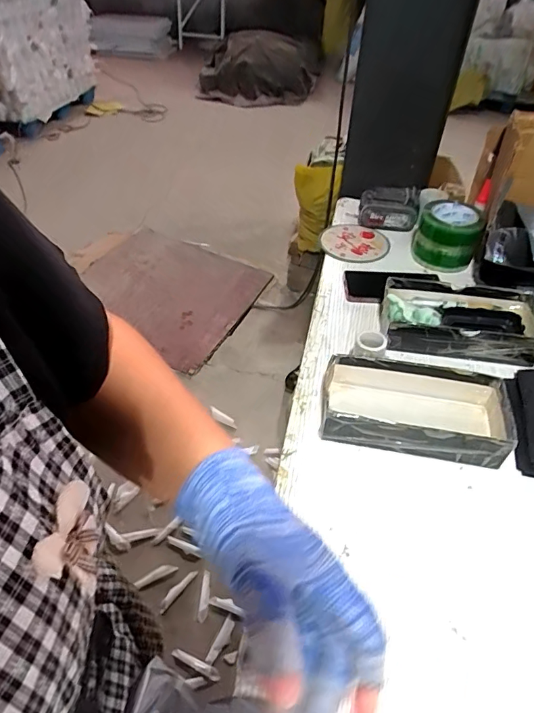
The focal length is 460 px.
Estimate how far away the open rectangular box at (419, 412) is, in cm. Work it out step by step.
Endpoints: (321, 394), (516, 427)
Actual size ≈ 24.8 cm
Size in the image = √((516 − 321)² + (427 − 394)²) = 198 px
Depth = focal length × actual size ÷ size in the image = 460 × 24.8 ÷ 198 = 57.6 cm
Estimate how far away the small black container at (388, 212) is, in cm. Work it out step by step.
Endpoints: (358, 209), (419, 209)
Actual size ≈ 12.3 cm
Size in the image = 419 − 358 = 61 px
Depth = focal length × actual size ÷ size in the image = 460 × 12.3 ÷ 61 = 92.8 cm
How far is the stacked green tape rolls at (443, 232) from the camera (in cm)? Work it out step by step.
Endpoints: (413, 235), (482, 235)
Actual size ≈ 12.7 cm
Size in the image = 482 − 413 = 69 px
Depth = focal length × actual size ÷ size in the image = 460 × 12.7 ÷ 69 = 84.7 cm
